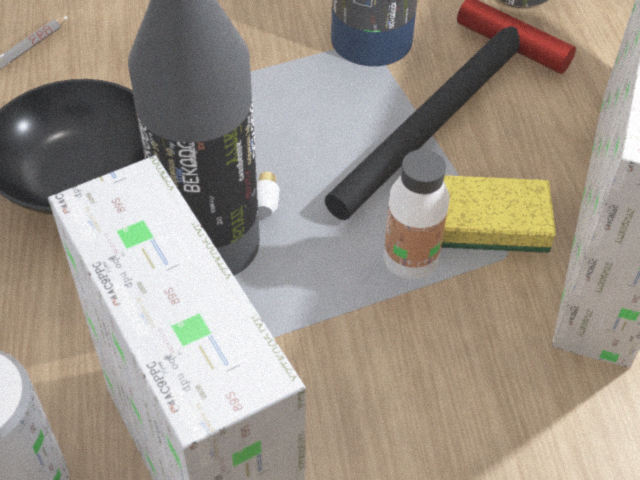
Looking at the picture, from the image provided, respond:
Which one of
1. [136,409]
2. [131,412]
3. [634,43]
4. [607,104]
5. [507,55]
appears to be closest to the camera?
[136,409]

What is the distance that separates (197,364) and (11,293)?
32.4cm

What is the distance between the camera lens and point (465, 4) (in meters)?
0.906

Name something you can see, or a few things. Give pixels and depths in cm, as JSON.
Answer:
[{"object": "box", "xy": [178, 334], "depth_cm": 46.7}, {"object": "bottle", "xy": [417, 216], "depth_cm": 68.6}]

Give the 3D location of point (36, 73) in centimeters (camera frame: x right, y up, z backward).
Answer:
(-25.3, 14.9, -87.8)

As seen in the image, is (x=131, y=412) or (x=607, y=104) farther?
(x=607, y=104)

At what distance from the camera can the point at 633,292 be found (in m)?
0.635

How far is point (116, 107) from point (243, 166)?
20.6cm

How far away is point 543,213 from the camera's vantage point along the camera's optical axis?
0.754 meters

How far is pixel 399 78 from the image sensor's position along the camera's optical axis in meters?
0.881

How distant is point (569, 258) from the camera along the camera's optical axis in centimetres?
75.8

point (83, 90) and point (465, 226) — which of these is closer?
point (465, 226)

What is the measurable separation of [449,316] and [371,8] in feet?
0.929

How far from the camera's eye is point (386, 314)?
2.373 feet

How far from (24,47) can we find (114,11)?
0.095 m

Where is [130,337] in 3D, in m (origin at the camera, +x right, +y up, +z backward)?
(-0.090, -0.046, -0.465)

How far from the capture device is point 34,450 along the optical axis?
1.849ft

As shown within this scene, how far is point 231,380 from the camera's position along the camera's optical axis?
45.2 cm
